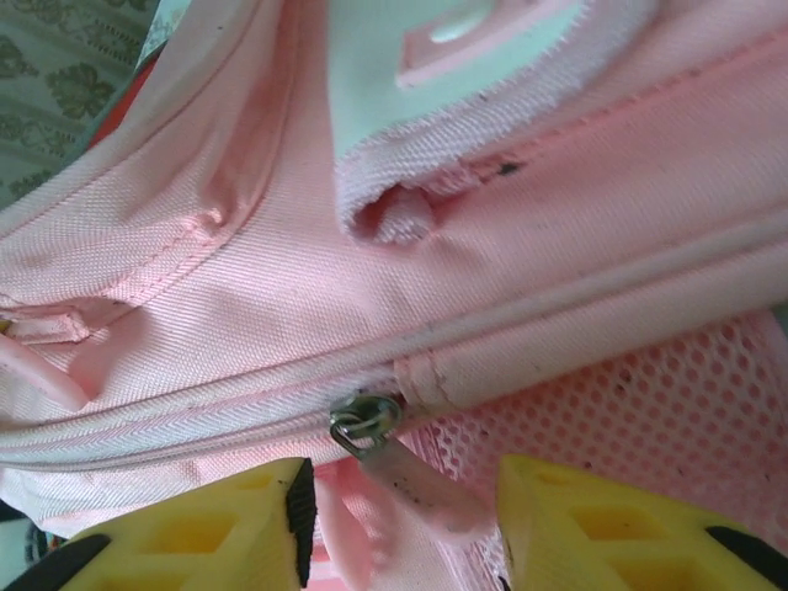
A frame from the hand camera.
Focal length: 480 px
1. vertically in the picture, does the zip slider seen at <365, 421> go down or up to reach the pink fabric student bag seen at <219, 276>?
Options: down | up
up
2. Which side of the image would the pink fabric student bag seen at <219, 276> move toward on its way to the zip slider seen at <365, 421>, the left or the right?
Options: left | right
right
